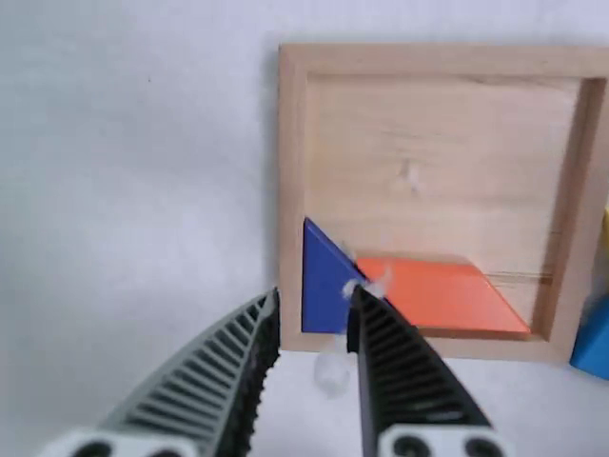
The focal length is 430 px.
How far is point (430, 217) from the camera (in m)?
0.167
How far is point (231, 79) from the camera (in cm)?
15.6
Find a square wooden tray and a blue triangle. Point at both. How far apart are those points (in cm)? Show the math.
Square wooden tray: at (422, 149), depth ≈ 16.0 cm
Blue triangle: at (328, 268), depth ≈ 17.2 cm
Offset in the image plane ≈ 5.7 cm
Depth offset = 17.2 - 16.0 = 1.2 cm
Straight-line distance = √(offset in the image plane² + depth offset²) = √(5.7² + 1.2²) = 5.8 cm
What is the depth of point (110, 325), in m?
0.189
